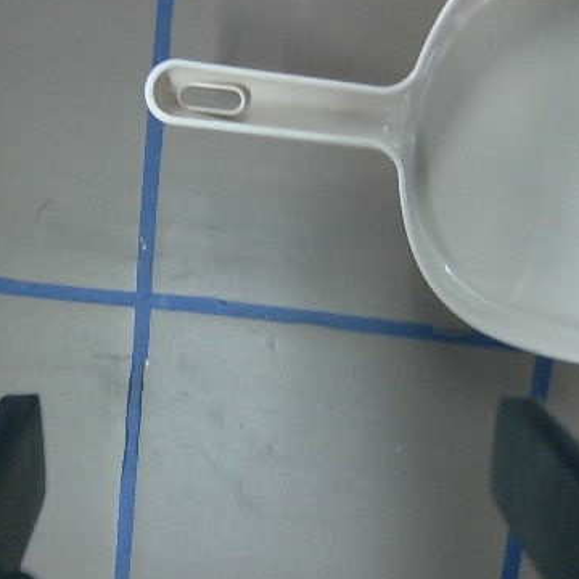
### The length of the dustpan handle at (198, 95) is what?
5.9 inches

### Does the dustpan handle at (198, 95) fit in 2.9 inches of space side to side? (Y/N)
Y

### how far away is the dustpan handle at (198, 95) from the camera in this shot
17.2 inches

